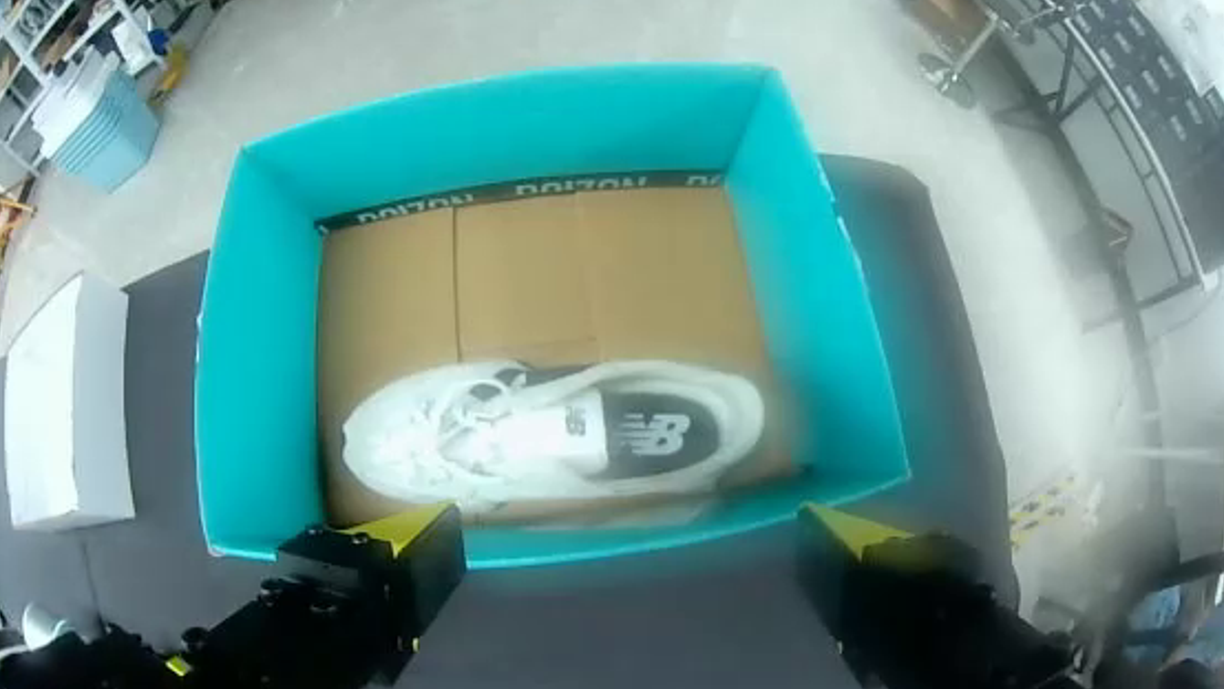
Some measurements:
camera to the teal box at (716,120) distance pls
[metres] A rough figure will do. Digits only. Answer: 0.34
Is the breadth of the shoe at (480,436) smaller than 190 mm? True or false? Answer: true
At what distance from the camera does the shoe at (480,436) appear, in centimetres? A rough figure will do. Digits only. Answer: 26
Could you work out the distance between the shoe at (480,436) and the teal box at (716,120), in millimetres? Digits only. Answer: 287
